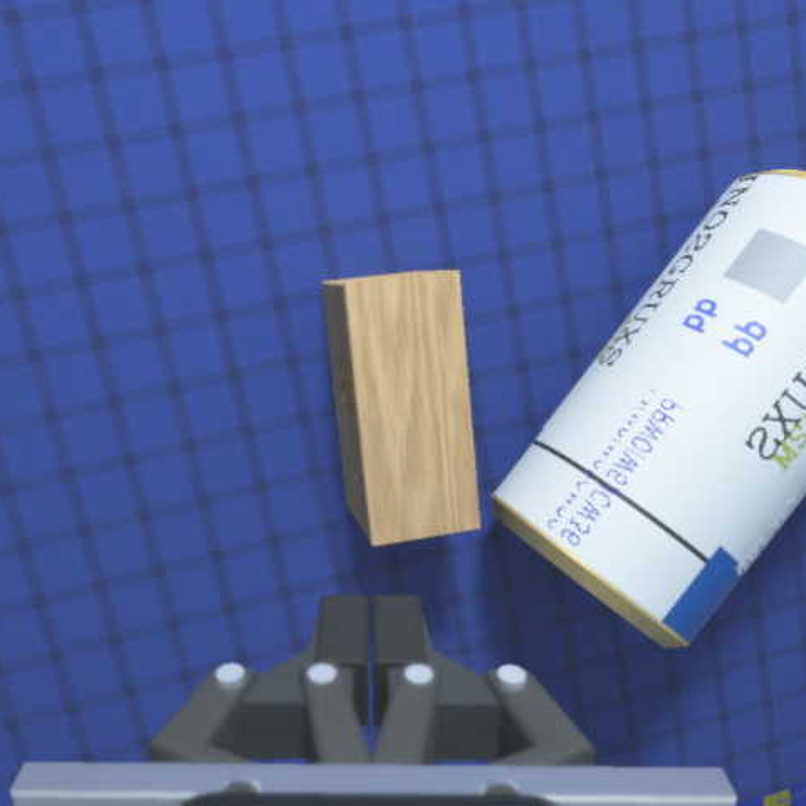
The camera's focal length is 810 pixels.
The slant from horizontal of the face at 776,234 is 56 degrees.
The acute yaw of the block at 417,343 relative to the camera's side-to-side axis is 84 degrees.
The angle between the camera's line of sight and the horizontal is 73 degrees.
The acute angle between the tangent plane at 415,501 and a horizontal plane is 0 degrees.
